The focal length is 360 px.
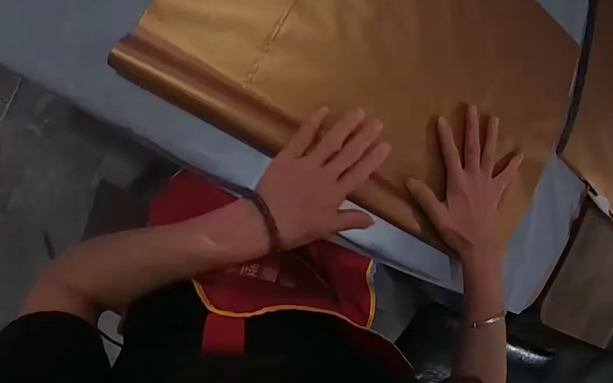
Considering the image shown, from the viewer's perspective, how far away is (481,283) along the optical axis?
1.154 ft

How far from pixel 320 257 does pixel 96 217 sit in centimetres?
40.4

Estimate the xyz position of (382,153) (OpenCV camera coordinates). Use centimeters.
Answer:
(7.5, -3.6, 34.4)

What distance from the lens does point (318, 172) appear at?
0.32 metres

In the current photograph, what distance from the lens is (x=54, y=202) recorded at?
83.8cm

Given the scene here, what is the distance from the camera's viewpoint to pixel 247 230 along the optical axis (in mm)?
295

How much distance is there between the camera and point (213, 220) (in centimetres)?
29.1

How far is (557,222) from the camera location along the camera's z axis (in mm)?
421

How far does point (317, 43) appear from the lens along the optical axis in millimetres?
340

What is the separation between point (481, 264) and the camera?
35.5cm

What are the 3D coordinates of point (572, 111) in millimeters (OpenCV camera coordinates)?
(376, -98, 387)

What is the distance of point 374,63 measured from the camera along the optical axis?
13.89 inches

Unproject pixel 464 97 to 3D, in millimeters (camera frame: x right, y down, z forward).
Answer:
(182, -100, 367)
